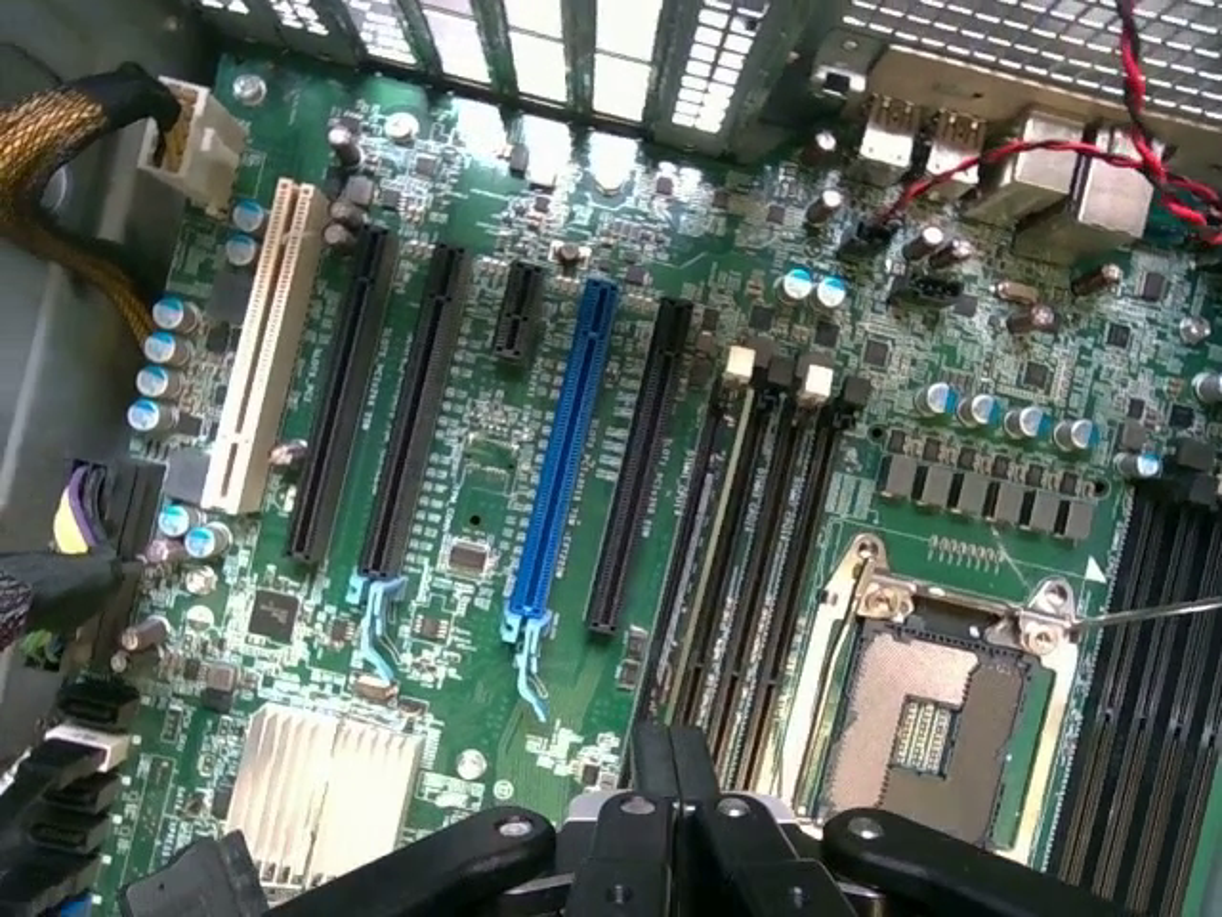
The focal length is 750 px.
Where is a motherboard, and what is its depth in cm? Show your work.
Pixel: (558, 434)
Edges: (165, 484), (1117, 557)
Size in the image = √((1117 - 165)² + (557 - 484)²) = 955 px
Actual size ≈ 26.5 cm
Distance from the camera = focal length × actual size / size in the image = 750 × 26.5 / 955 = 20.8 cm
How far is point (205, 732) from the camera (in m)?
0.204
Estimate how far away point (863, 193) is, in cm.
20.9
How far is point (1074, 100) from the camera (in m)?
0.176
